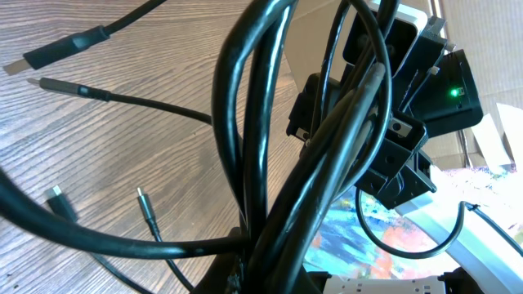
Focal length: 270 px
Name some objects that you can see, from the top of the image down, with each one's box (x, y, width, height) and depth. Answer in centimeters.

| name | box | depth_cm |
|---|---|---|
| black USB cable | [28, 78, 184, 47] | 33.2 |
| black USB cable | [46, 185, 106, 109] | 31.9 |
| black USB cable | [137, 187, 57, 105] | 41.0 |

